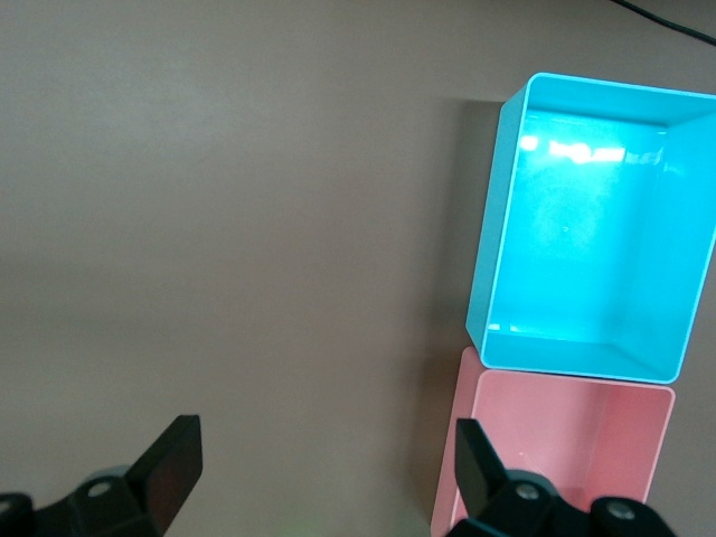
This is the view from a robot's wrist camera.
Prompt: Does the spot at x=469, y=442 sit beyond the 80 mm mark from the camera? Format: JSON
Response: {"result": true}

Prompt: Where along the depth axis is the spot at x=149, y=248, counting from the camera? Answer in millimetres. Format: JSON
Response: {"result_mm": 560}

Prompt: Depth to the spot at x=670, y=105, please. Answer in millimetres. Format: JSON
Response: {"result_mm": 479}

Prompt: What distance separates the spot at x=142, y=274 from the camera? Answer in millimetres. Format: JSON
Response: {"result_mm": 566}

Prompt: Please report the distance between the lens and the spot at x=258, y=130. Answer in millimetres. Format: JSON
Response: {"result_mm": 536}

